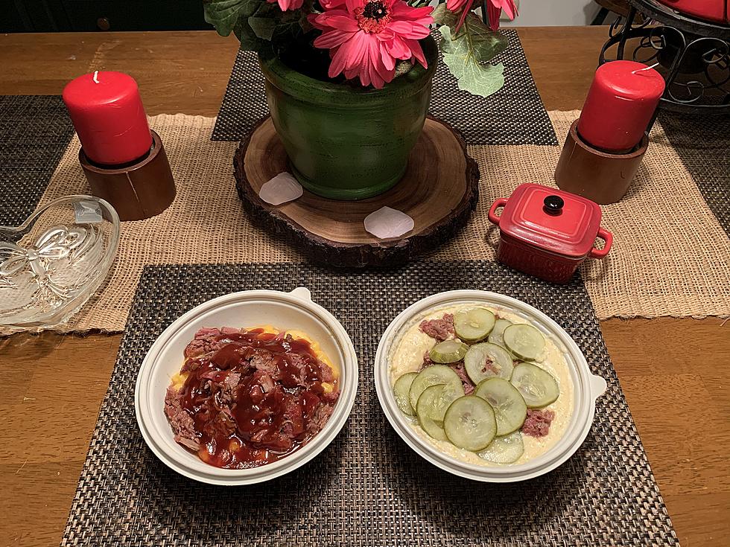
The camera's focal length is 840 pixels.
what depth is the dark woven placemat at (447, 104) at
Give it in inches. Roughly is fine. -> 42 in or so.
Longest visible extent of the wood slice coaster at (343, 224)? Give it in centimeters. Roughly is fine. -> It's 24 cm long.
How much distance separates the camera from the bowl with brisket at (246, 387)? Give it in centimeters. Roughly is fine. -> It's about 67 cm away.
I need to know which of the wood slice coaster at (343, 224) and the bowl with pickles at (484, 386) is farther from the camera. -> It's the wood slice coaster.
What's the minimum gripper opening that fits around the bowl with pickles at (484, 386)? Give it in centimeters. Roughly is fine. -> About 18 cm, judging by the image.
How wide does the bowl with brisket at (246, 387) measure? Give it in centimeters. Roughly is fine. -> About 18 cm across.
